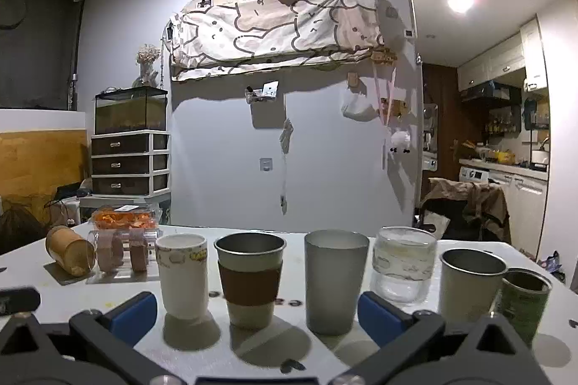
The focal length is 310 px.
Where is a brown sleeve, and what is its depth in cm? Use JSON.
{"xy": [250, 279], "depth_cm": 33.5}
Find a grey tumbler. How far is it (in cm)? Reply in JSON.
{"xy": [334, 280], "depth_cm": 32.2}
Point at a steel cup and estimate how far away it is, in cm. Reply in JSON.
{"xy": [469, 284], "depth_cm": 25.3}
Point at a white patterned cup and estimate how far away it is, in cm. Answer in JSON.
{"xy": [184, 276], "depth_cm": 35.1}
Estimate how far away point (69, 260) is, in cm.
45.9
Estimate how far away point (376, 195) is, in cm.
125.4
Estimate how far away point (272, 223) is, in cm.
138.7
